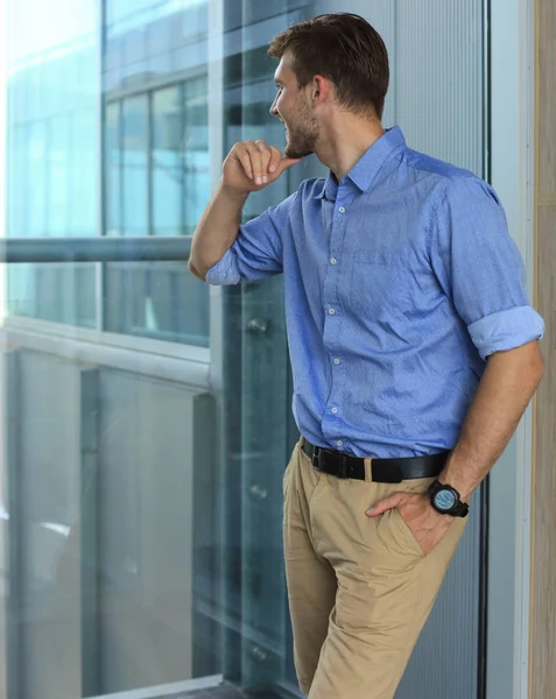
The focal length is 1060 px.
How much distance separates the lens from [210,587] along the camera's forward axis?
2.62 meters

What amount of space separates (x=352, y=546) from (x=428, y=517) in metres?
0.15

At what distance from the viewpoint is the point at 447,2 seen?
238 centimetres

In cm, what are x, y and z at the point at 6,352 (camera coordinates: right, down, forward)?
(-61, 1, 238)

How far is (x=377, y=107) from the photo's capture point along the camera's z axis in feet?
6.26

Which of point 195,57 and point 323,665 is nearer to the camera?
point 323,665

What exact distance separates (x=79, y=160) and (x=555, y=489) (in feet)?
4.22

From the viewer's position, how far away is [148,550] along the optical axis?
2.54 m

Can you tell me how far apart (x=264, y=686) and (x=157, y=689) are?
0.27m

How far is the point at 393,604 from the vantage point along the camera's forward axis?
70.1 inches

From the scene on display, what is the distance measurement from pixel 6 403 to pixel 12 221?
16.0 inches

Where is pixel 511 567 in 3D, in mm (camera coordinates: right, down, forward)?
(516, 484, 2348)

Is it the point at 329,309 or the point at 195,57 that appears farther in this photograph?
the point at 195,57

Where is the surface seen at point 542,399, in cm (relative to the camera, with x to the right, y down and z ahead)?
(58, 11, 231)

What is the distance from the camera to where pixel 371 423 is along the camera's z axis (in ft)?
5.94

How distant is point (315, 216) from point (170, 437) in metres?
0.81

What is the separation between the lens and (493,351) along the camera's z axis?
5.49ft

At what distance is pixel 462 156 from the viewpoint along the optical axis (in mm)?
2367

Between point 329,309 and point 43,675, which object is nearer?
point 329,309

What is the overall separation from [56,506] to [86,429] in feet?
0.62

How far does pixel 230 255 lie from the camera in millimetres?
2098
